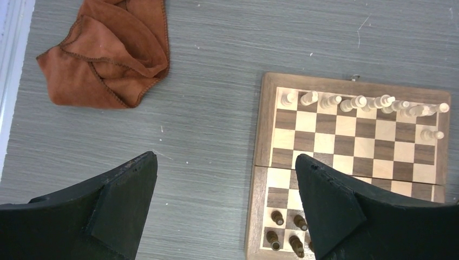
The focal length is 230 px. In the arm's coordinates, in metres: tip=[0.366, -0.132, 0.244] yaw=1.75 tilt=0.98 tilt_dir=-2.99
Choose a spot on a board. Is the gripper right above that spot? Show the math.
Board: pixel (368, 143)
Going straight down, the gripper lands at: (223, 157)
Error right in the image ≈ 0.219 m
Error up in the image ≈ 0.020 m
Image right, in the arm's axes = (cos(yaw), sin(yaw)) = (cos(1.75), sin(1.75)) = (-0.178, 0.984)
Image up, in the arm's axes = (-sin(yaw), cos(yaw)) = (-0.984, -0.178)
Move = error right · image right + error up · image up = 0.219 · (-0.178, 0.984) + 0.020 · (-0.984, -0.178) = (-0.059, 0.212) m
New position = tip + move = (0.366, -0.132) + (-0.059, 0.212) = (0.307, 0.080) m
Length of the move = √((-0.059)² + 0.212²) = 0.220 m
Lined up (within 0.02 m)? 0.220 ≥ 0.02, so no
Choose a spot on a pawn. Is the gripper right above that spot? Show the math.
Pawn: pixel (429, 135)
Going straight down, the gripper lands at: (223, 157)
Error right in the image ≈ 0.301 m
Error up in the image ≈ 0.032 m
Image right, in the arm's axes = (cos(yaw), sin(yaw)) = (cos(1.75), sin(1.75)) = (-0.178, 0.984)
Image up, in the arm's axes = (-sin(yaw), cos(yaw)) = (-0.984, -0.178)
Move = error right · image right + error up · image up = 0.301 · (-0.178, 0.984) + 0.032 · (-0.984, -0.178) = (-0.085, 0.290) m
New position = tip + move = (0.366, -0.132) + (-0.085, 0.290) = (0.281, 0.158) m
Length of the move = √((-0.085)² + 0.290²) = 0.302 m
Lined up (within 0.02 m)? 0.302 ≥ 0.02, so no
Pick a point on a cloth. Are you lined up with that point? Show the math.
Cloth: pixel (107, 62)
Going straight down, the gripper lands at: (223, 157)
Error right in the image ≈ -0.164 m
Error up in the image ≈ 0.134 m
Image right, in the arm's axes = (cos(yaw), sin(yaw)) = (cos(1.75), sin(1.75)) = (-0.178, 0.984)
Image up, in the arm's axes = (-sin(yaw), cos(yaw)) = (-0.984, -0.178)
Move = error right · image right + error up · image up = -0.164 · (-0.178, 0.984) + 0.134 · (-0.984, -0.178) = (-0.103, -0.185) m
New position = tip + move = (0.366, -0.132) + (-0.103, -0.185) = (0.263, -0.317) m
Length of the move = √((-0.103)² + (-0.185)²) = 0.212 m
Lined up (within 0.02 m)? 0.212 ≥ 0.02, so no
